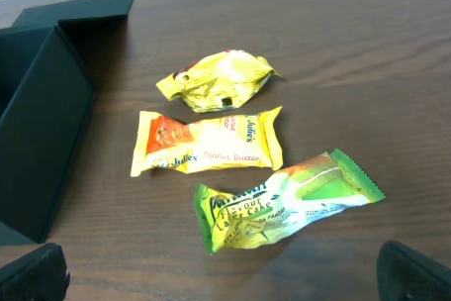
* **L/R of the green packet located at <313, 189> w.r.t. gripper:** right
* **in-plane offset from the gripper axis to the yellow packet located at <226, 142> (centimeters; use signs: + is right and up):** (0.7, -2.8)
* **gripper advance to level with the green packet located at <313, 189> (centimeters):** 10.8
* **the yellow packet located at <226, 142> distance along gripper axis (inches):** 6.3
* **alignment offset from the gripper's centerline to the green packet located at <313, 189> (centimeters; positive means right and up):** (6.2, -3.9)
